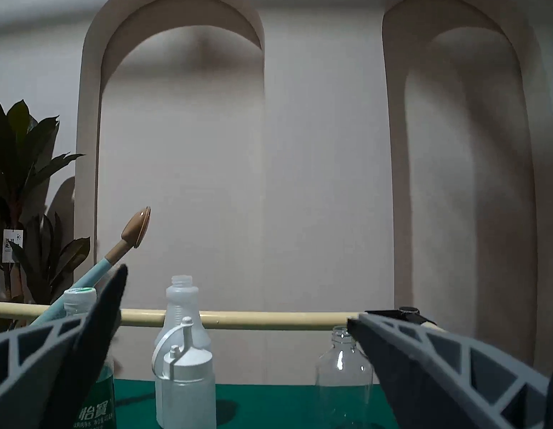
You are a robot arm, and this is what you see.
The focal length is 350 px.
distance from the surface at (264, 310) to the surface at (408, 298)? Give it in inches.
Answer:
26.4in
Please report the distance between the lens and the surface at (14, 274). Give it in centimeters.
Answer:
119.5cm
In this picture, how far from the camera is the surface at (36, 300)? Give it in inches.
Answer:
47.8in
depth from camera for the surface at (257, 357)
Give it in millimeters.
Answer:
1436mm
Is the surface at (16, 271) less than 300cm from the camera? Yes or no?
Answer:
Yes
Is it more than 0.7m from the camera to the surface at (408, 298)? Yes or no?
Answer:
Yes
